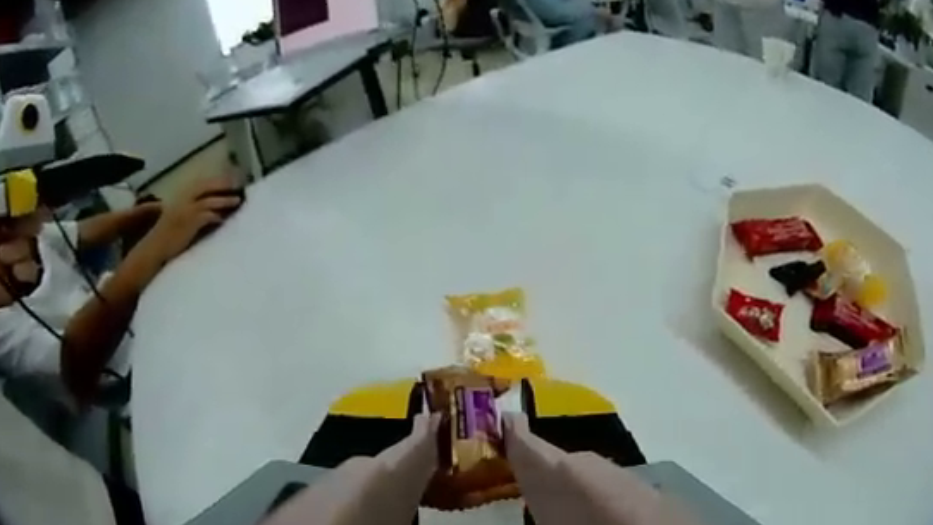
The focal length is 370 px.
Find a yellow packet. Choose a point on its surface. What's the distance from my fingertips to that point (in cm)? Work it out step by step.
Where the fingertips would meet: at (503, 359), depth ≈ 12.8 cm
Yellow packet: at (494, 343), depth ≈ 20.3 cm
Ahead = object depth − fingertip depth = 20.3 − 12.8 = 7.5 cm
Right of the fingertips ≈ 0.2 cm
Down from the fingertips ≈ 2.2 cm
Straight-line distance = √(ahead² + right² + down²) = √(7.5² + 0.2² + 2.2²) = 7.8 cm
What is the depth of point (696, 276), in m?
0.225
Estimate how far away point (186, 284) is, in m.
0.317
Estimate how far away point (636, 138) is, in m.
0.388
